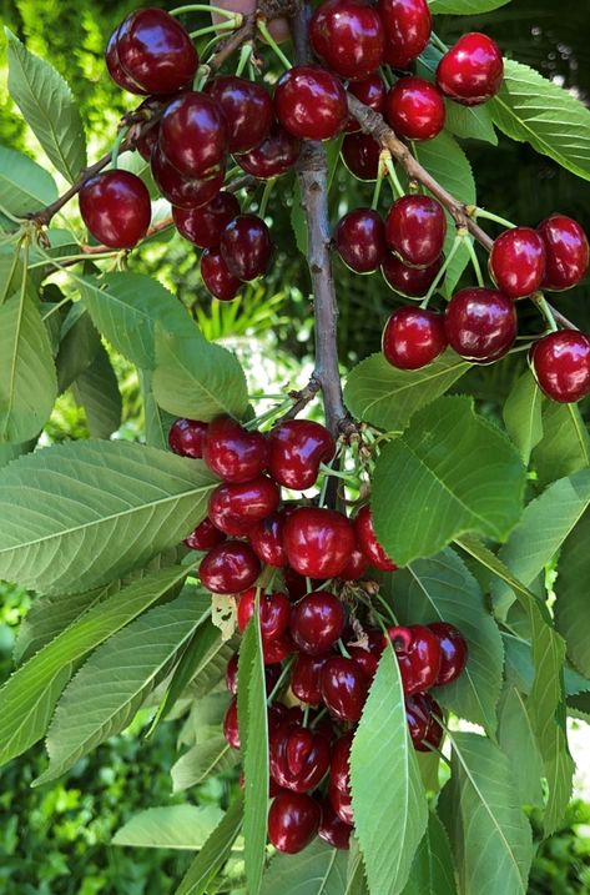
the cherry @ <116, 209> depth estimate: 43cm
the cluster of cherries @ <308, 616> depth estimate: 45cm
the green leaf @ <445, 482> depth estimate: 39cm
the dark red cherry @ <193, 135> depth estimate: 40cm
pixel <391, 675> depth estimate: 45cm
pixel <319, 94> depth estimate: 43cm
